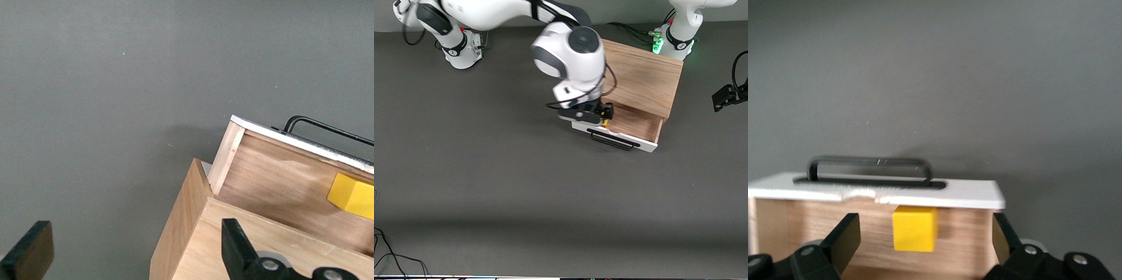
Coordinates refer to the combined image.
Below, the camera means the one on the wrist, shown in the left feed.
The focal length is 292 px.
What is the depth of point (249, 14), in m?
0.55
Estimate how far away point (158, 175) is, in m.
0.61
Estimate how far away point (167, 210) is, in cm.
62.3
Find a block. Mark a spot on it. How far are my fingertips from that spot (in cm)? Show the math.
Where the fingertips would meet: at (138, 238), depth: about 16.4 cm
Block: at (357, 195), depth: about 42.4 cm
Ahead = object depth - fingertip depth = 42.4 - 16.4 = 26.0 cm
Right of the fingertips: about 30.6 cm
Down from the fingertips: about 3.6 cm
Distance = sqrt(ahead^2 + right^2 + down^2) = sqrt(26.0^2 + 30.6^2 + 3.6^2) = 40.3 cm
